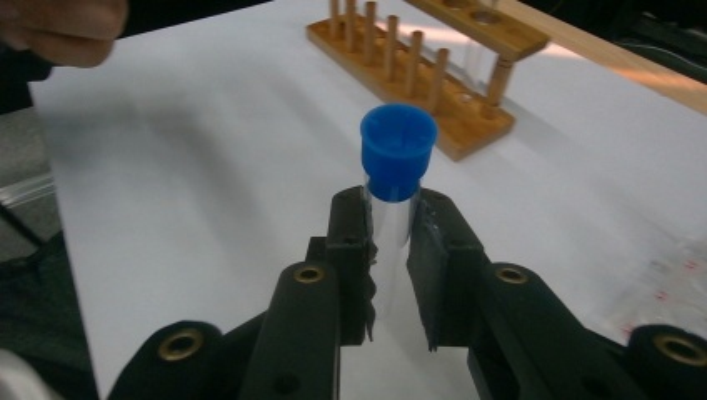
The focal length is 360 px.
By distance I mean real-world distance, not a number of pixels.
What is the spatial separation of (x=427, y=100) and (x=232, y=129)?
0.168 metres

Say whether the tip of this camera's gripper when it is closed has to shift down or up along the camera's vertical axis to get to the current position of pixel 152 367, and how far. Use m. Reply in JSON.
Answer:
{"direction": "down", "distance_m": 0.018}

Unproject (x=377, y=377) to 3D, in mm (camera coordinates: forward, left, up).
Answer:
(191, -13, -94)

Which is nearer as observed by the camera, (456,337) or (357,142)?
(456,337)

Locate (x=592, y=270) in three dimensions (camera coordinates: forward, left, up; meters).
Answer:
(0.230, -0.153, -0.046)

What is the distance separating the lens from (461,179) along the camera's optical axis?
0.917ft

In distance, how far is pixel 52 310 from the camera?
26.3cm

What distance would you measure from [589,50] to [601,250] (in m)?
0.317

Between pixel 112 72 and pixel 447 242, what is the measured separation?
16.64 inches

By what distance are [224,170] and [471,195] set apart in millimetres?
190

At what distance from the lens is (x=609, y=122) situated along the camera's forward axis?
1.057 ft

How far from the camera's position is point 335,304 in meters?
0.063

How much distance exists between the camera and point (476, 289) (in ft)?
0.246

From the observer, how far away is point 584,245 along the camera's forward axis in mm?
242

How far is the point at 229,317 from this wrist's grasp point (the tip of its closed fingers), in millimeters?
142

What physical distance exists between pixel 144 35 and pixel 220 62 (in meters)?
0.120

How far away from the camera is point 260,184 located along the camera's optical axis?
27.6cm

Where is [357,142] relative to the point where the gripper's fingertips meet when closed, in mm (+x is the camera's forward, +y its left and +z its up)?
(192, 5, 54)

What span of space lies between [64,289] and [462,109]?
0.348 meters

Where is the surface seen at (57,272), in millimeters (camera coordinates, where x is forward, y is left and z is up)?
(283, 233, -58)

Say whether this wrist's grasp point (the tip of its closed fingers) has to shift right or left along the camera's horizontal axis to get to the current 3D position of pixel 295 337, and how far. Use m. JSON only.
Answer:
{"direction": "left", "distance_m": 0.017}

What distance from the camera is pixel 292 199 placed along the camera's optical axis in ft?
0.876

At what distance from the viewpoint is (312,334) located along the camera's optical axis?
56 mm

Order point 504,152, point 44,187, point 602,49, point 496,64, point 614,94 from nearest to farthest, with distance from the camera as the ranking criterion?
point 496,64
point 504,152
point 614,94
point 602,49
point 44,187

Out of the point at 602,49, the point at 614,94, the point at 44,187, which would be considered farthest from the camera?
the point at 44,187

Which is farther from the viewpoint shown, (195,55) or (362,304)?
(195,55)

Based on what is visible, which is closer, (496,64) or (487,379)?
(487,379)
